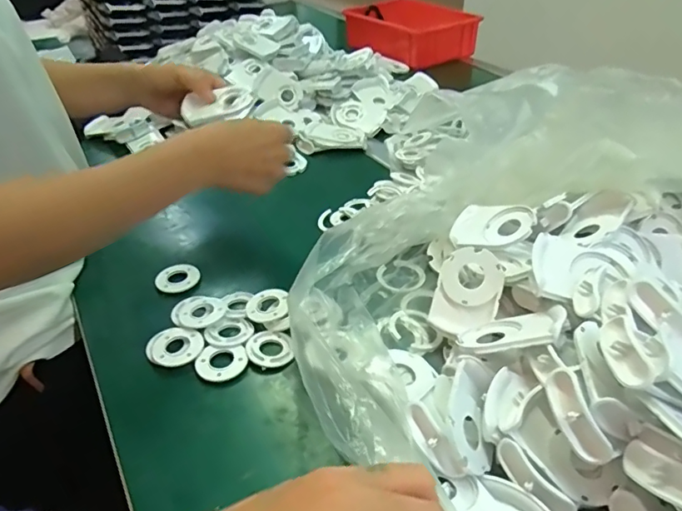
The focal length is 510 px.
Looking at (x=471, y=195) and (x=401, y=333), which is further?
(x=471, y=195)

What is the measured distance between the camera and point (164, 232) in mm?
631

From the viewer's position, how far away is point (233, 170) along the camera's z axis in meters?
0.467

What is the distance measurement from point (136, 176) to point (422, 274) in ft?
0.981

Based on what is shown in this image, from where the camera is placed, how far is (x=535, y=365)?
0.365 m

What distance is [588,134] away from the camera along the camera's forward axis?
1.712ft

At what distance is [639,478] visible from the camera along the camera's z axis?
0.292 m

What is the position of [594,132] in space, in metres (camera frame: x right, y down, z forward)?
(0.263, -0.127, 0.521)

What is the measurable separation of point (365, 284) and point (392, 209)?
85mm

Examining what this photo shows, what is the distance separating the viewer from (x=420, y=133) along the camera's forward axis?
76.2 cm

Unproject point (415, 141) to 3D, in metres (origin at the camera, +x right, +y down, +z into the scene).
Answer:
(0.112, -0.172, 0.756)

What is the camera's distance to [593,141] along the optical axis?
0.526 meters

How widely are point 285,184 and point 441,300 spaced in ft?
1.218

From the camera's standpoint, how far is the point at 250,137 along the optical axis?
460 mm

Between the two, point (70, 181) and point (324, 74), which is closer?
point (70, 181)

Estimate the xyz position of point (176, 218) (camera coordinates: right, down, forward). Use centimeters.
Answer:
(-21.2, -4.8, 65.1)

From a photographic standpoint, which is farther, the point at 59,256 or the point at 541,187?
the point at 541,187

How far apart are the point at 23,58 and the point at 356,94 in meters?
0.544

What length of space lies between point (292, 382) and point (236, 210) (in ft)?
1.183

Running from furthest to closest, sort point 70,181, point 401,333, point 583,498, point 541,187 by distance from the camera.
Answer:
point 541,187 → point 401,333 → point 70,181 → point 583,498

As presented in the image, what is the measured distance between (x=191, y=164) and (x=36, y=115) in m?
0.254

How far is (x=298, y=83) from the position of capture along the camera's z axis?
89.1cm

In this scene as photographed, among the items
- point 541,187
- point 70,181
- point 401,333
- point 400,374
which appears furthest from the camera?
point 541,187
